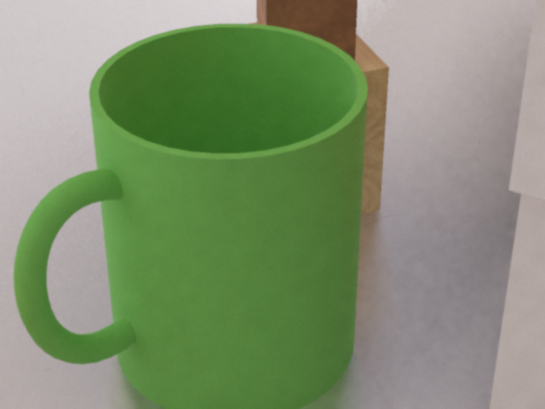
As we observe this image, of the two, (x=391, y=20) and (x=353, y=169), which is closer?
(x=353, y=169)

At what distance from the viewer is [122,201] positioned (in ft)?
1.16

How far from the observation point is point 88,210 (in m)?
0.49

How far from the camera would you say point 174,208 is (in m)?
0.34

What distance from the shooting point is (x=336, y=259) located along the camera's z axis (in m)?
0.37

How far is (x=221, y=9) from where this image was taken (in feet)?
2.14

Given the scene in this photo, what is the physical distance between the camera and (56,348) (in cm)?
36.5

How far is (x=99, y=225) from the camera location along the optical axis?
0.48 meters

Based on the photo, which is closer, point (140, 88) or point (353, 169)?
point (353, 169)

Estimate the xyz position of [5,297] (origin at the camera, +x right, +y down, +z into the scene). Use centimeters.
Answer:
(-10.3, 3.6, 44.2)

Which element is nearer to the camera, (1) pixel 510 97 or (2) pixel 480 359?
(2) pixel 480 359

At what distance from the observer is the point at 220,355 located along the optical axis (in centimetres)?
37.1

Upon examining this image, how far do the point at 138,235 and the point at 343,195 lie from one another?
6.5 centimetres

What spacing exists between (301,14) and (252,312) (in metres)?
0.13

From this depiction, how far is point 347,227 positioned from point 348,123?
40mm

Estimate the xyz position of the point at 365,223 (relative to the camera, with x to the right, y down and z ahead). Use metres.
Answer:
(0.039, 0.008, 0.482)

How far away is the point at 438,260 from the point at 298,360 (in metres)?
0.10
